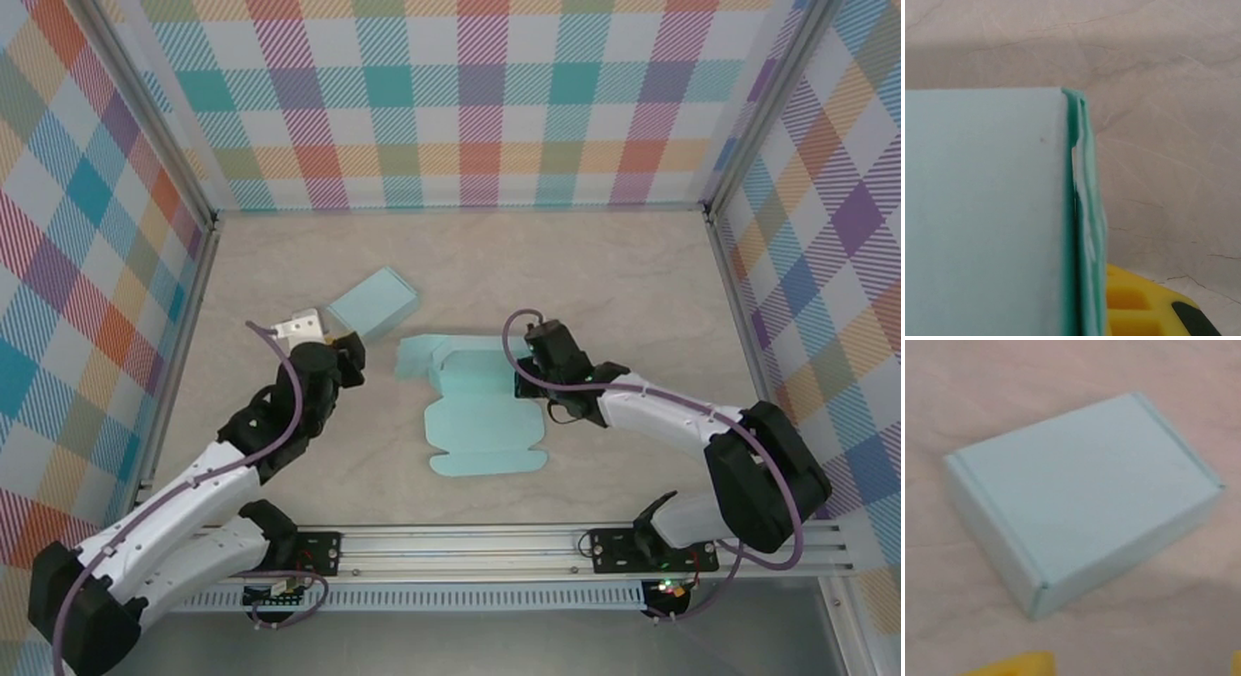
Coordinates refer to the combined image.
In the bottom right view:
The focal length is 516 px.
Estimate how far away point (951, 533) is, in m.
0.316
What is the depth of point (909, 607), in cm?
28.2
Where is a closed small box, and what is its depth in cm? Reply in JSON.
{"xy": [1079, 496], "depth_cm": 31.3}
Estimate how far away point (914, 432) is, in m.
0.354
